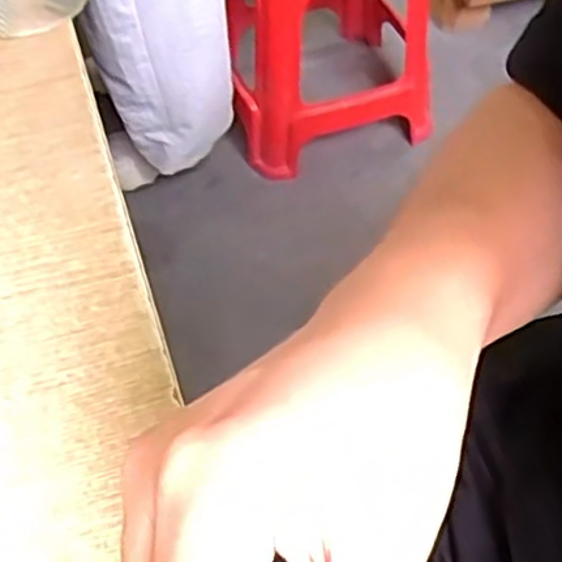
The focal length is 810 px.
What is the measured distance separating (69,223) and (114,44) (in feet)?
2.71

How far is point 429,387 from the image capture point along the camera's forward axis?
0.761ft

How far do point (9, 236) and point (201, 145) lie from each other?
39.48 inches

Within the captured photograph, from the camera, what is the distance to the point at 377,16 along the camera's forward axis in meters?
1.74

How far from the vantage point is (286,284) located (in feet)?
4.99

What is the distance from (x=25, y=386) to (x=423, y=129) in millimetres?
1274

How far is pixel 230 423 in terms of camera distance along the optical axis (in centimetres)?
19.7

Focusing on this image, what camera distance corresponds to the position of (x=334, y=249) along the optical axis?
151.9cm

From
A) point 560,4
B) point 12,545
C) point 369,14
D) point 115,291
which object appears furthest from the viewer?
point 369,14

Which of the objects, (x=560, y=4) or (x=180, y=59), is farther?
(x=180, y=59)

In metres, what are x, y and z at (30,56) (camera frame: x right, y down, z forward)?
(-0.177, -0.159, 0.562)

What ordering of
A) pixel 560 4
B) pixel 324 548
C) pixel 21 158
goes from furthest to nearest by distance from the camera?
pixel 21 158 > pixel 560 4 > pixel 324 548

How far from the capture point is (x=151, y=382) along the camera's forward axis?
39.7cm

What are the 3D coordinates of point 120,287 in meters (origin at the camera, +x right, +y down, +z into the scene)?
(-0.086, 0.003, 0.434)

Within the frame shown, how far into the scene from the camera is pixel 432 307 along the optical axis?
24.2 cm

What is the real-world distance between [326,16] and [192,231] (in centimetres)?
59.2

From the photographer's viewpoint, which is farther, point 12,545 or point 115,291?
point 115,291

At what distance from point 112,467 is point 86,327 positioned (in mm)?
80

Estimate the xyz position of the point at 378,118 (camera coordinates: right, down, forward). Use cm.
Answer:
(18.2, -30.5, 151.1)

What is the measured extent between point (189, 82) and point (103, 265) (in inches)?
36.22

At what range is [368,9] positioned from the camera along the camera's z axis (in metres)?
1.72

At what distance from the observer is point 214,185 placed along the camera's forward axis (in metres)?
1.55
